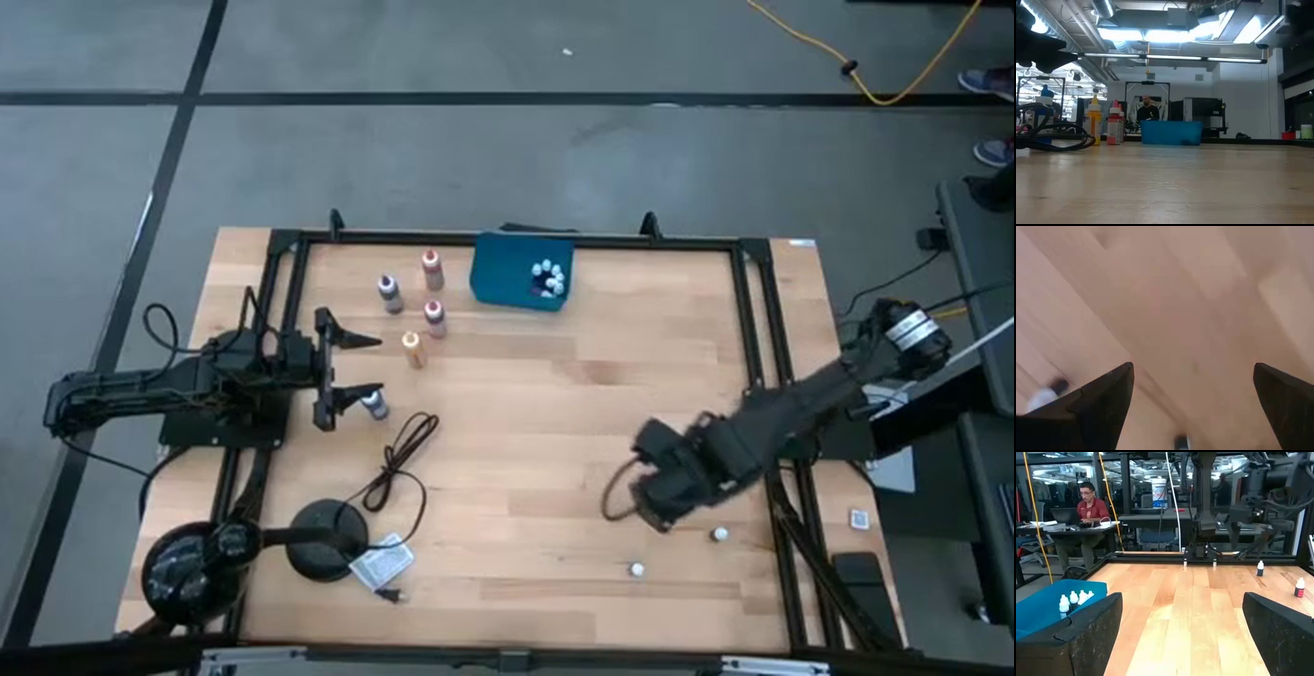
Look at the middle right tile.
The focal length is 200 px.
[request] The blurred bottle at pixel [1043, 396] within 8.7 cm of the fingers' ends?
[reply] Nope.
